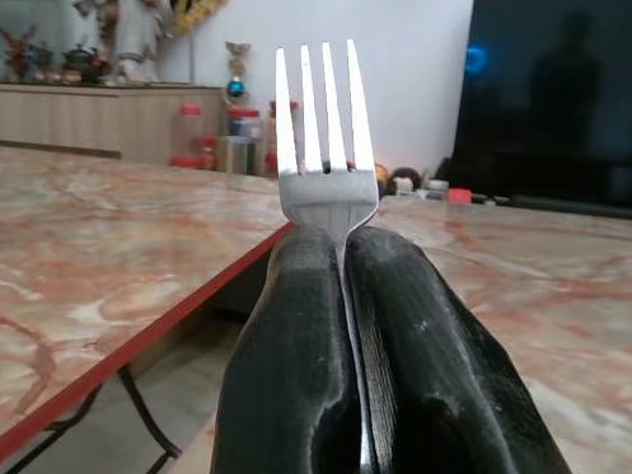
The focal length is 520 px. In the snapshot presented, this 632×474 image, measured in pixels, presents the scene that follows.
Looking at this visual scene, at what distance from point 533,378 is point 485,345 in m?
0.373

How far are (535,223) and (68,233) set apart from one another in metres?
0.740

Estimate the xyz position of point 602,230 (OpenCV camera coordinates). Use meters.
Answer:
(0.476, -0.012, 0.876)

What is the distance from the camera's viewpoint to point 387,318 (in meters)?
0.070

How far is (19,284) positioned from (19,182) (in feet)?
1.729

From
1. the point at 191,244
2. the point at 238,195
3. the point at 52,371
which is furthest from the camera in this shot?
the point at 238,195

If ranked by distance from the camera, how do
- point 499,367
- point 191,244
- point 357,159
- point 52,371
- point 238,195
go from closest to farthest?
1. point 499,367
2. point 357,159
3. point 52,371
4. point 191,244
5. point 238,195

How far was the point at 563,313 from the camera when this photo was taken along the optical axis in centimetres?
51.7

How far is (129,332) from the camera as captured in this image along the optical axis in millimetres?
419

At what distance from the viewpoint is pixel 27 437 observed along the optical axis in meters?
0.314

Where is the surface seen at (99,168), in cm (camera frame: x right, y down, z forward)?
(-47.9, -15.2, 109.2)

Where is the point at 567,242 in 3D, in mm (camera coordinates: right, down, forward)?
(382, 6, 798)

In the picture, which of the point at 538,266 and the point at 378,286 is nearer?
the point at 378,286

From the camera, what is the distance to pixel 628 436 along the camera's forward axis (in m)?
0.342

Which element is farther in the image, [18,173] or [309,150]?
[18,173]

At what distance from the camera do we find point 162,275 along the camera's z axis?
53.8 cm

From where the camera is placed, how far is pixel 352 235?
0.097 metres

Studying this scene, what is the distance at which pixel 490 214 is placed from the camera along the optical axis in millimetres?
929

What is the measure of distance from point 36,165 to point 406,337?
1192 mm

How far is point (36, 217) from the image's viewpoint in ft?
2.353

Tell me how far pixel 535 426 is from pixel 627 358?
44.7cm

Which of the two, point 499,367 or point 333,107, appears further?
point 333,107

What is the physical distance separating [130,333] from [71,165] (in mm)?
813
